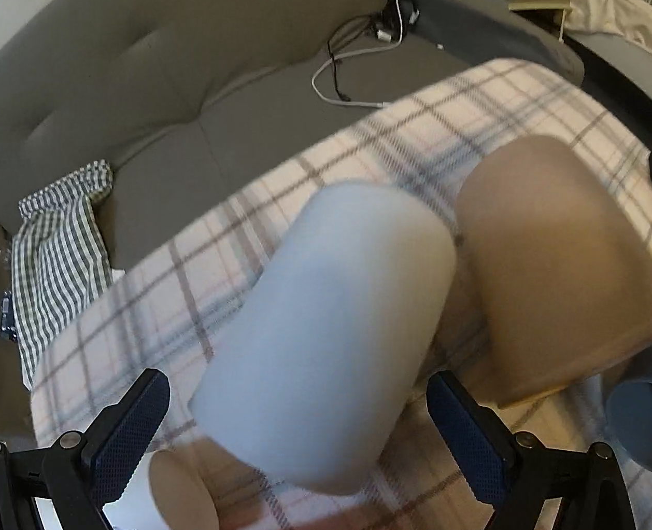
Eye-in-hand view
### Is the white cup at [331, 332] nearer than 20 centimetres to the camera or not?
yes

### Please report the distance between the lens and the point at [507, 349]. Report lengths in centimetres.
9.0

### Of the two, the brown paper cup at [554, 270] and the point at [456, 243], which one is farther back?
point at [456, 243]

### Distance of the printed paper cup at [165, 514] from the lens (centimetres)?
8.2

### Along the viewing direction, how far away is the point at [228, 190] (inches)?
19.3

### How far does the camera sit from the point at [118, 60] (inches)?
17.6

